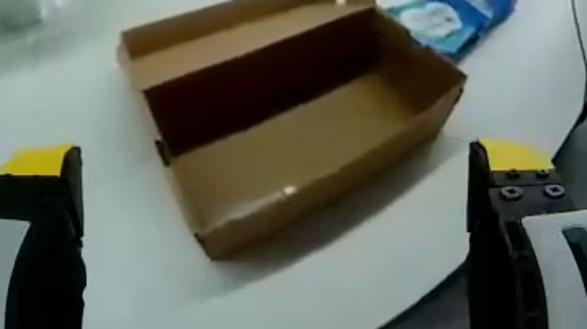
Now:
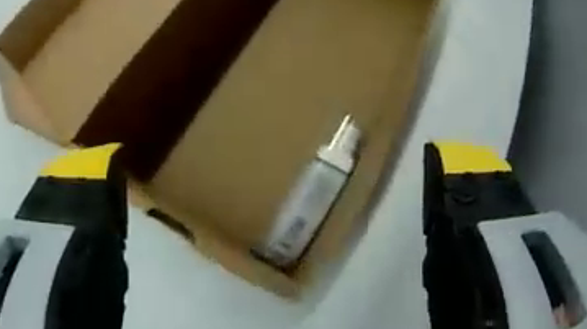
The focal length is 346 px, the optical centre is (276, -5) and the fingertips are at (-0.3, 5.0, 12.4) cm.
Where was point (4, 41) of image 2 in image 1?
[130, 34]
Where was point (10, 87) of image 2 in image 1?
[120, 65]
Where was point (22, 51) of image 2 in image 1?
[139, 46]
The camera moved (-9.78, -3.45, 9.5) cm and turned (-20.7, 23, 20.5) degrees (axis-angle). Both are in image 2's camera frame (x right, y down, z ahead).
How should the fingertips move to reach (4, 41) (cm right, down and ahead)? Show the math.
In image 1: (130, 34)
Lens distortion: too large to triangulate
Estimated depth ≈ 23.7 cm
Right of the camera ≈ -24.4 cm
Down from the camera ≈ 4.2 cm
From the fingertips = (right, down, depth) - fingertips = (-24.4, 4.2, 23.7) - (-0.3, 5.0, 12.4) = (-24.1, -0.8, 11.3) cm
Between the fingers? no
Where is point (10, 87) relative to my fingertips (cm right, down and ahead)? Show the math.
In image 1: (120, 65)
Lens distortion: too large to triangulate
Estimated depth ≈ 17.9 cm
Right of the camera ≈ -18.2 cm
Down from the camera ≈ 6.3 cm
From the fingertips = (right, down, depth) - fingertips = (-18.2, 6.3, 17.9) - (-0.3, 5.0, 12.4) = (-17.9, 1.3, 5.5) cm
Between the fingers? no
